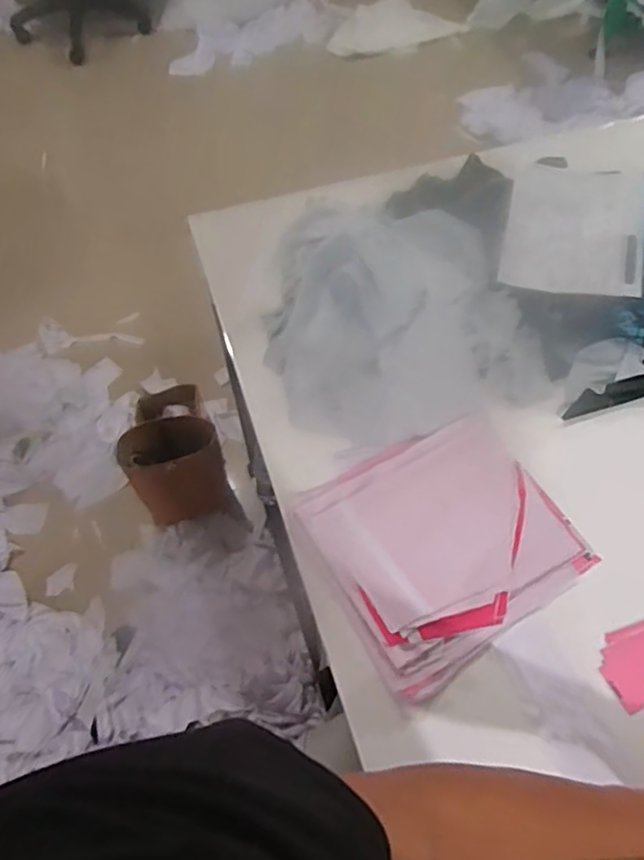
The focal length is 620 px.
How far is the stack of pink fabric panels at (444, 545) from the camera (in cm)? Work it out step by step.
Endpoints: (350, 618), (530, 475)
Physical span: about 26.0 cm
Span in the image = sqrt((530 - 350)^2 + (618 - 475)^2) = 230 px
Depth = focal length * physical span / span in the image = 620 * 26.0 / 230 = 70.1 cm
